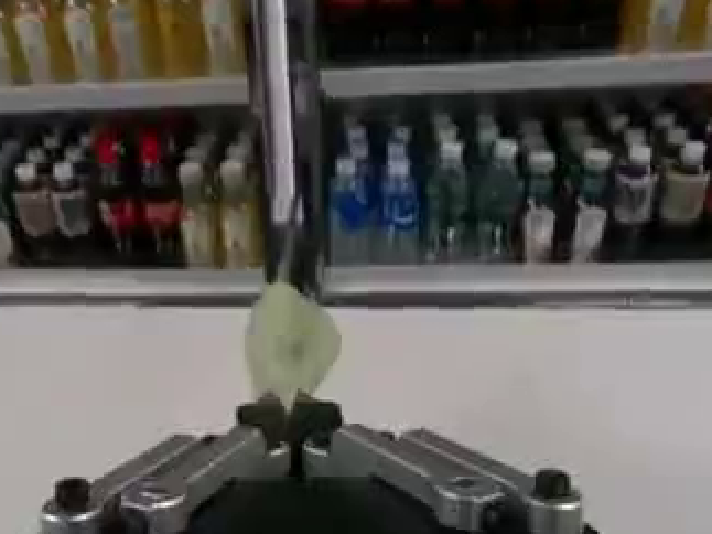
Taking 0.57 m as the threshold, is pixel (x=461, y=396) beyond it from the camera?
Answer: no
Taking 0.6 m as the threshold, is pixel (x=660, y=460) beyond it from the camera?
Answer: no
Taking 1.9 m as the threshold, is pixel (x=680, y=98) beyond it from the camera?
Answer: no
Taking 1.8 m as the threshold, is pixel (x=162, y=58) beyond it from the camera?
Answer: no
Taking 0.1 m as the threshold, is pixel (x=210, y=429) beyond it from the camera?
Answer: yes
